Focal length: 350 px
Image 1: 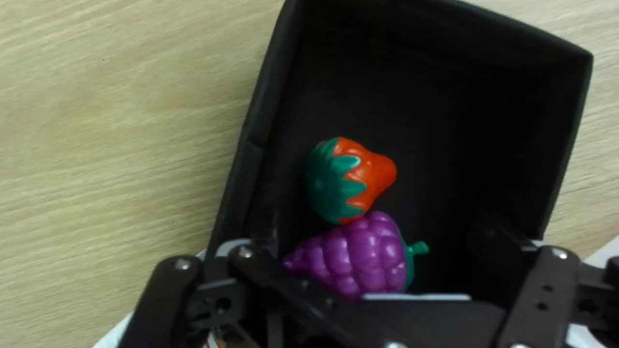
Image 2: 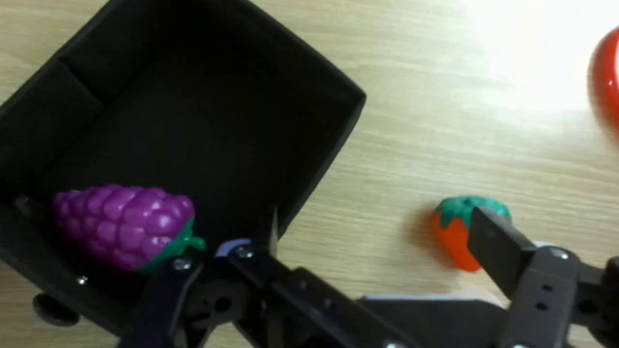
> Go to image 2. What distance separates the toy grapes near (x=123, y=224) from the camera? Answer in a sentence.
The photo places the toy grapes near (x=123, y=224) at a depth of 17.7 centimetres.
